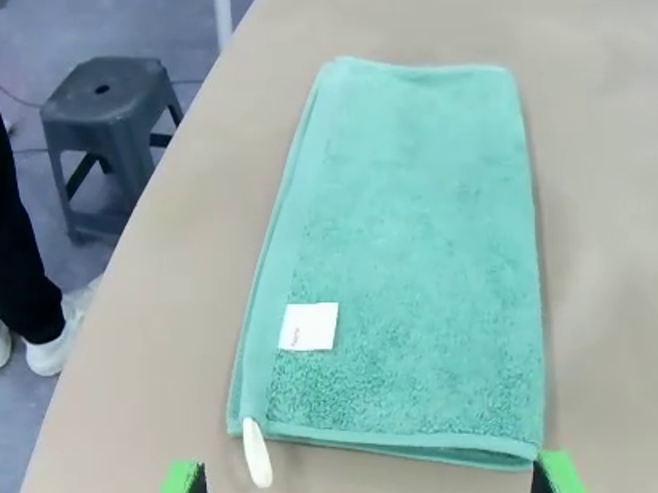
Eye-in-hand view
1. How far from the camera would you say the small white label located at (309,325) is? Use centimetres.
33.0 centimetres
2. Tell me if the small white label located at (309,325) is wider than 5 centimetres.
no
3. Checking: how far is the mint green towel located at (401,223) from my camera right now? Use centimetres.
38.1 centimetres
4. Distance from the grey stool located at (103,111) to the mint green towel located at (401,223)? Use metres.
1.040 metres
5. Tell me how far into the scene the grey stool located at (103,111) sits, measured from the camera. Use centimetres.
113.5 centimetres
